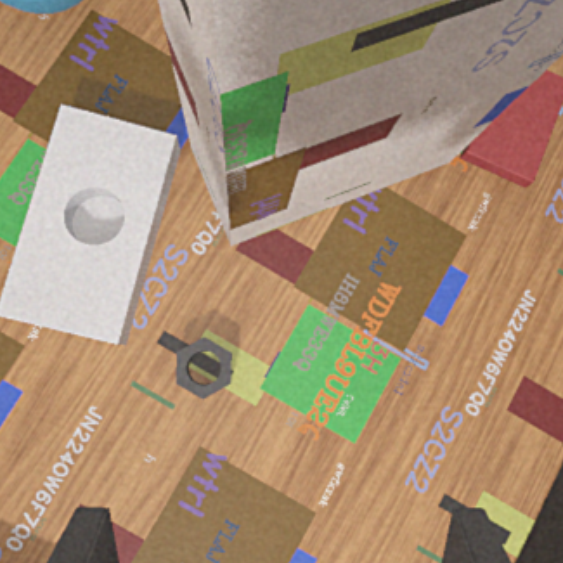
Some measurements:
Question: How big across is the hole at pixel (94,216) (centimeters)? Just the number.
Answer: 2.8

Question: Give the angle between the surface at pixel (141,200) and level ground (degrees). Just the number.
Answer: 0

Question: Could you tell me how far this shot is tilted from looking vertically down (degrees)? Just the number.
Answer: 9

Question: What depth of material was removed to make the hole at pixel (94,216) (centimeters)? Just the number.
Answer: 1.4

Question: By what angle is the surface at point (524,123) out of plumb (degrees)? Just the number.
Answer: 90

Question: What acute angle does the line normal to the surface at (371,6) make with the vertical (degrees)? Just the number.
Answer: 90

